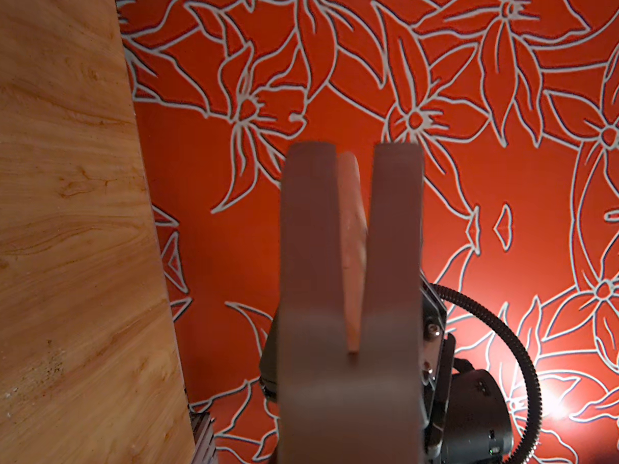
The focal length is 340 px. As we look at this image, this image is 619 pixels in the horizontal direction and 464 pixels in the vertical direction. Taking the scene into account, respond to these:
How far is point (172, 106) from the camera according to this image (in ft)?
2.072

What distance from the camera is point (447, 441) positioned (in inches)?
9.56

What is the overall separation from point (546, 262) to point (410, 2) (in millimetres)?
531

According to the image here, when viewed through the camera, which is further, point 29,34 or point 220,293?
point 220,293

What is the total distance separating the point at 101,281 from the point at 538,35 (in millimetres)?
784

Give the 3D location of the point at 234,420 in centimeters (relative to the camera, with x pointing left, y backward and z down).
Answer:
(14.8, -70.6, 36.0)

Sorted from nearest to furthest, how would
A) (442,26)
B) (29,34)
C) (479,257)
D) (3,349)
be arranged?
1. (3,349)
2. (29,34)
3. (442,26)
4. (479,257)

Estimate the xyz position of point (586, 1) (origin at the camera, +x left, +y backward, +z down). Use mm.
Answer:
(-509, -586, -396)

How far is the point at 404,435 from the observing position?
0.203 ft

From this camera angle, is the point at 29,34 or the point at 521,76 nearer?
the point at 29,34

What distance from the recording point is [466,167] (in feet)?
2.053

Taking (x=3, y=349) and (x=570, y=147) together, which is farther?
(x=570, y=147)

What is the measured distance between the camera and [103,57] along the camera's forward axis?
48.2 centimetres

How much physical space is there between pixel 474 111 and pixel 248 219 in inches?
18.07

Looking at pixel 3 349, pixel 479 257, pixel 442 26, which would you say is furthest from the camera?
pixel 479 257

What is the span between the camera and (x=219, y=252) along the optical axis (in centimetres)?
66.3

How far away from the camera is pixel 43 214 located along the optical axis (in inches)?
13.84

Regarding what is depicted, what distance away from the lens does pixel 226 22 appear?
0.612 m

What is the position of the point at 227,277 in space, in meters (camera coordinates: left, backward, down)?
(0.149, -0.669, 0.081)

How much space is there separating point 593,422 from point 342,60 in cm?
89.9

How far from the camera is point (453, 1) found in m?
0.594

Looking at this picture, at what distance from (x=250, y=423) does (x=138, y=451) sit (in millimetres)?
298

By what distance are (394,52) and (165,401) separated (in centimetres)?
65.2
